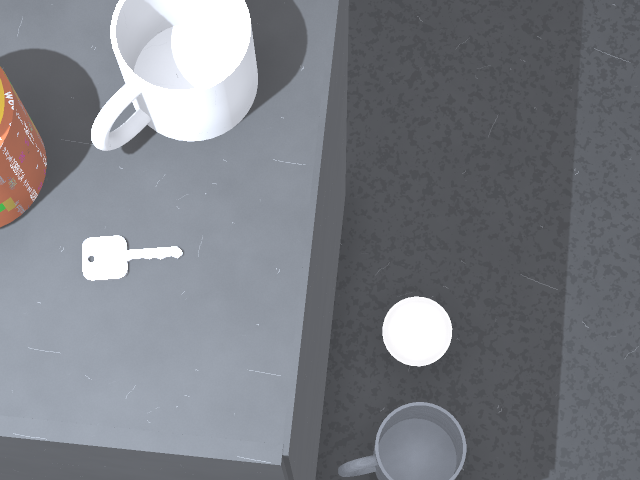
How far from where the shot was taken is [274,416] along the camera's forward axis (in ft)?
2.736

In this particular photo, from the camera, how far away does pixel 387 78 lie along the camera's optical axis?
155.9cm

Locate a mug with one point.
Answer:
[180,61]

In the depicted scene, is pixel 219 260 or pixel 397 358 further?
pixel 397 358

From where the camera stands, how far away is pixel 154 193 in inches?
34.30

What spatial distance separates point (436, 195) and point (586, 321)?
0.653 ft

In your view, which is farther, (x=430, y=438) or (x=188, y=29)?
(x=430, y=438)

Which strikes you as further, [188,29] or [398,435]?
[398,435]

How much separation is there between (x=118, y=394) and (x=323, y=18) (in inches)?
10.21

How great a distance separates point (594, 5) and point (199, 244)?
0.843 meters

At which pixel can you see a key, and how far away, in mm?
(117,257), 858 mm

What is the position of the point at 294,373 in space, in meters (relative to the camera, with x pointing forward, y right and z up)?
(0.841, -0.015, -0.076)

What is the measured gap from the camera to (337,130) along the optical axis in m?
1.104

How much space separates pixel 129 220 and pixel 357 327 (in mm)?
644

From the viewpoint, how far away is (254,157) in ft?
2.876

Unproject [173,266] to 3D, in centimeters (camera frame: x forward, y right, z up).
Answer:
(85.9, -8.5, -1.5)

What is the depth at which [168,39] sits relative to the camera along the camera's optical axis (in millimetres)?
894

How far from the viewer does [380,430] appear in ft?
4.505

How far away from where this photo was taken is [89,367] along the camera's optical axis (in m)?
0.843
